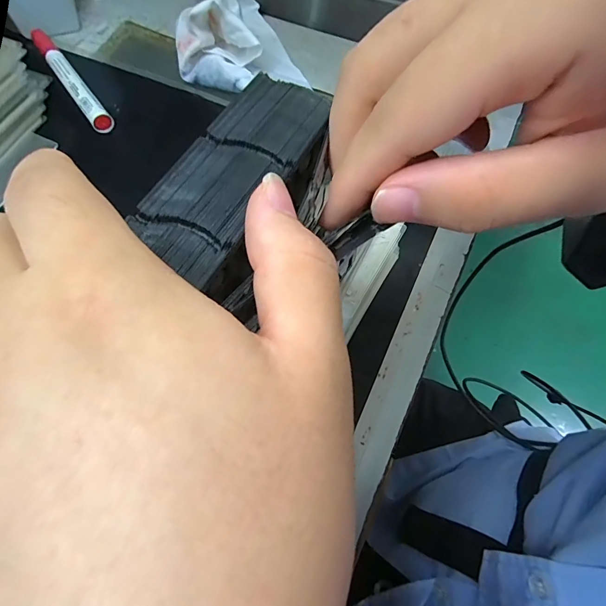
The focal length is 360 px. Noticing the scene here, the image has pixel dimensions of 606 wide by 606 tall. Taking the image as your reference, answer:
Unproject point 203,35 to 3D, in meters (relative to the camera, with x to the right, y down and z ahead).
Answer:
(-0.083, -0.224, 0.302)

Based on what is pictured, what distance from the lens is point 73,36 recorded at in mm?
353

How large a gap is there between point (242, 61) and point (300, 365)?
334mm

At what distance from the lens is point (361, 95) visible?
0.11m

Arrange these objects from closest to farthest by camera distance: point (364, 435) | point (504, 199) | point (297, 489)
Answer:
point (297, 489)
point (504, 199)
point (364, 435)

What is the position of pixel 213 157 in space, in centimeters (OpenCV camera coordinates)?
(-2.9, -4.7, 11.8)

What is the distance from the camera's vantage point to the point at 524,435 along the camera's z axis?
0.41m

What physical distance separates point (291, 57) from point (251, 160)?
288 millimetres

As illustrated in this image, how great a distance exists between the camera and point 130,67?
33.5 centimetres

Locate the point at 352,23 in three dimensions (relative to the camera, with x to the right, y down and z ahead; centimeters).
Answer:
(4.5, -25.3, 32.7)

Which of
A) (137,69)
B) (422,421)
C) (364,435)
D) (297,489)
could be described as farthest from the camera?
(422,421)

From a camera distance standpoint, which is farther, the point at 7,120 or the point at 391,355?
the point at 7,120

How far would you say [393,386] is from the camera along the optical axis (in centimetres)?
23.0

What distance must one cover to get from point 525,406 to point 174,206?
56.7cm

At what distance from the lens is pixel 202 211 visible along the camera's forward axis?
111mm

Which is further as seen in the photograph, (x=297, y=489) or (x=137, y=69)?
(x=137, y=69)

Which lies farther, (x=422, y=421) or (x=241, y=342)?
(x=422, y=421)

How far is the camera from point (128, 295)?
6.9cm

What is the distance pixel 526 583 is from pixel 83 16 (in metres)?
0.59

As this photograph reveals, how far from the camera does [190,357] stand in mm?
64

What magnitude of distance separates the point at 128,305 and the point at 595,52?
4.15 inches

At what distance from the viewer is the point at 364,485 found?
207 millimetres

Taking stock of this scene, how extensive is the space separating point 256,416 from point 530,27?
95 mm
